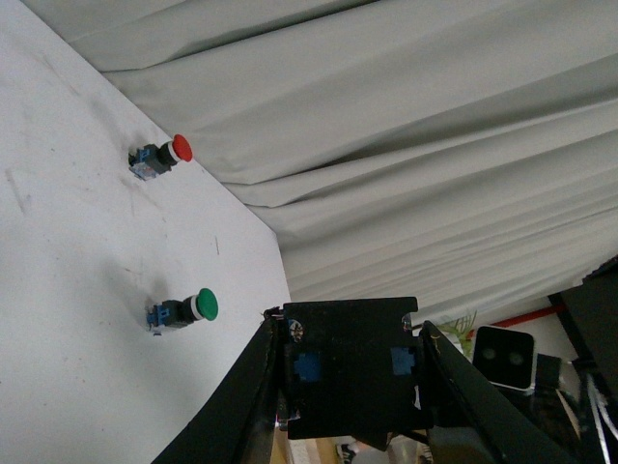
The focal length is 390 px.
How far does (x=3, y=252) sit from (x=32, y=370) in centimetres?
9.4

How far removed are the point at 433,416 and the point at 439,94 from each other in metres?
0.65

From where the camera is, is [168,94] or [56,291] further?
[168,94]

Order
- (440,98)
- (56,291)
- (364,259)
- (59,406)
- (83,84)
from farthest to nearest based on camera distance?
(364,259) → (440,98) → (83,84) → (56,291) → (59,406)

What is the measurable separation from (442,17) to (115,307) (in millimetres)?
534

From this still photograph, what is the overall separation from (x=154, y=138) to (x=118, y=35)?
0.17 meters

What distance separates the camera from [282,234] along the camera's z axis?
3.266 ft

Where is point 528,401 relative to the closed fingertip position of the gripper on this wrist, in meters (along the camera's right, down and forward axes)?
(0.141, 0.091, 0.159)

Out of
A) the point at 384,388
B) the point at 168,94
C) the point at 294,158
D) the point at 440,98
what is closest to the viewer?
the point at 384,388

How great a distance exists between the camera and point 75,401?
318 millimetres

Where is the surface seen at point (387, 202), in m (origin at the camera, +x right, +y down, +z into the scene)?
(0.199, -0.088, 0.985)

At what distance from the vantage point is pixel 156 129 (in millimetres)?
602

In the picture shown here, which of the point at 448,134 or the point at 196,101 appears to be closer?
the point at 196,101

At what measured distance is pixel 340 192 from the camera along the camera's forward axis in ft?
2.90

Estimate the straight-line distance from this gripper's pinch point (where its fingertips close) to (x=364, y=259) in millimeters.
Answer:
1101

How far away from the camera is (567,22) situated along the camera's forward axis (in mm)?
567

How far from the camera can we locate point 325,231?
1041mm

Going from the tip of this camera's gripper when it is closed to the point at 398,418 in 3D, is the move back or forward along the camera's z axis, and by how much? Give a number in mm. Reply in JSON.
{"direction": "back", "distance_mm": 19}

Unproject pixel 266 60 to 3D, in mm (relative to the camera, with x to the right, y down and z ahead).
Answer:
(-57, -231, 502)

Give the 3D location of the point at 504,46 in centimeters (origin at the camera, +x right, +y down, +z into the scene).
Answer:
(29.7, -28.9, 58.0)

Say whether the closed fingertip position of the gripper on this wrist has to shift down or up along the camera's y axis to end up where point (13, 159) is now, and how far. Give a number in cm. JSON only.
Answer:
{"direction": "up", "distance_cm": 8.9}

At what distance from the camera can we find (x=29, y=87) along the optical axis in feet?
1.24

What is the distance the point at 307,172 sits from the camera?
79.0 centimetres

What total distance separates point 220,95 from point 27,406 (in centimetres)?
43.2

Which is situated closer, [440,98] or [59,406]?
[59,406]

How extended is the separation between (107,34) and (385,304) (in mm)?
501

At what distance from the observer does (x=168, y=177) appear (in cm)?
58.6
